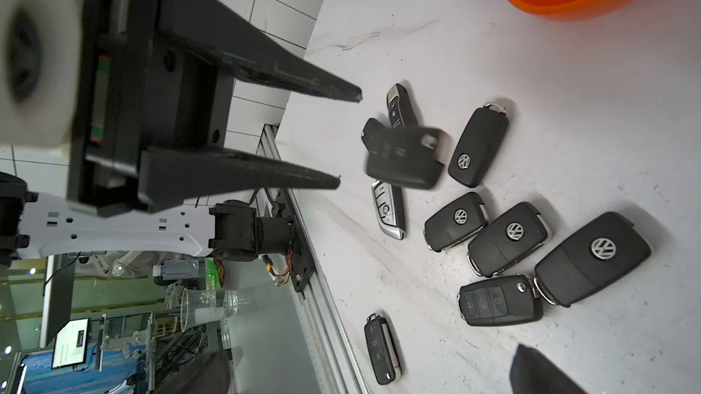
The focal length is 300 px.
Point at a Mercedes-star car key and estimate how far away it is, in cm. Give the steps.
Position in the image: (499, 300)
Endpoints: (459, 308), (537, 296)
Size in pixels = sqrt((537 - 459)**2 + (308 - 296)**2) = 79 px
Actual size ~ 6.4 cm
Depth = focal length * actual size / size in pixels = 300 * 6.4 / 79 = 24.3 cm
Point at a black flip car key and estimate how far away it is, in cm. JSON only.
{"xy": [379, 339], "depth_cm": 33.7}
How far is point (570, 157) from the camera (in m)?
0.216
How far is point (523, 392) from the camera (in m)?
0.090
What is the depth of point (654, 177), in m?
0.179
